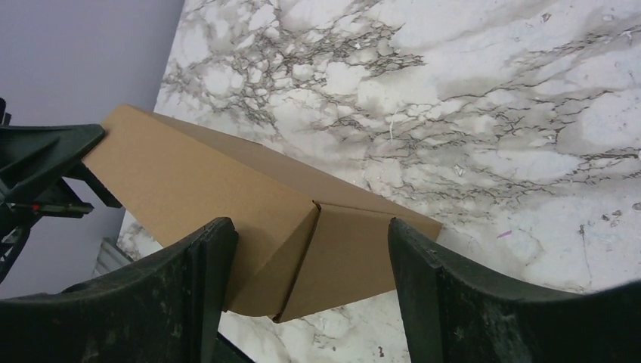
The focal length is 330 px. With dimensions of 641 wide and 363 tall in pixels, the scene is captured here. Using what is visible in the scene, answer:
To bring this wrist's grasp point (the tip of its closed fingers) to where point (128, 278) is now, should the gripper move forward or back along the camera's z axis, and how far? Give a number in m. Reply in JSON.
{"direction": "back", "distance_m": 0.071}

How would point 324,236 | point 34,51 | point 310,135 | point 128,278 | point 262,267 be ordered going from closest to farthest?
1. point 128,278
2. point 262,267
3. point 324,236
4. point 310,135
5. point 34,51

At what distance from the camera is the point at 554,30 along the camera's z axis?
268 mm

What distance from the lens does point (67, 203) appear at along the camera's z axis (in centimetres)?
30.5

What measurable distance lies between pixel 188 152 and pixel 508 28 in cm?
28.9

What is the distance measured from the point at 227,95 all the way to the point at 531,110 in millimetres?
419

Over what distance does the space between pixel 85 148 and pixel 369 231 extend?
24.2cm

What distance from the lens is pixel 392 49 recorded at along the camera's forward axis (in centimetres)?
35.6

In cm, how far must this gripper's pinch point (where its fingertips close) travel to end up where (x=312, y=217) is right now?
0.4

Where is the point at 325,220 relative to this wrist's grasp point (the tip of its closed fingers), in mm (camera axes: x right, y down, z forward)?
(7, -1, 9)

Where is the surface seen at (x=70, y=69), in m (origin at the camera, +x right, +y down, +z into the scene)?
(-0.456, -0.207, 0.587)

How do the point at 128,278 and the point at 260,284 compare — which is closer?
the point at 128,278

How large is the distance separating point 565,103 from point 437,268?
9.78 inches

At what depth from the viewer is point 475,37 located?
30.5cm

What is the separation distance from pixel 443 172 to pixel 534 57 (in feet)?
0.393

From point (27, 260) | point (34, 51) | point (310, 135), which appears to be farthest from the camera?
point (27, 260)

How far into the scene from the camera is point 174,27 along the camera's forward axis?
2.321 feet

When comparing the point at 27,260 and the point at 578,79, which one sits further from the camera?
the point at 27,260

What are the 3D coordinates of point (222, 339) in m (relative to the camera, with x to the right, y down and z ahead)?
(-0.133, 0.208, 0.435)

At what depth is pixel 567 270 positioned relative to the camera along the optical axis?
0.778 ft

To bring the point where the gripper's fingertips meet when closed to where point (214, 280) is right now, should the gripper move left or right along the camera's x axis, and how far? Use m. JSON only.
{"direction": "left", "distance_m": 0.034}

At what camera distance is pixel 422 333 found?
9.6 centimetres

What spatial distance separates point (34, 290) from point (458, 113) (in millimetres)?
793

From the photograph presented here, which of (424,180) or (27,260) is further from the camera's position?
(27,260)

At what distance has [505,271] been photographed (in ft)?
0.852

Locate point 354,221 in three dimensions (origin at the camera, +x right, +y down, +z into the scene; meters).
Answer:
(0.017, 0.021, 0.182)

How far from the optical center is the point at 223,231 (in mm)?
129
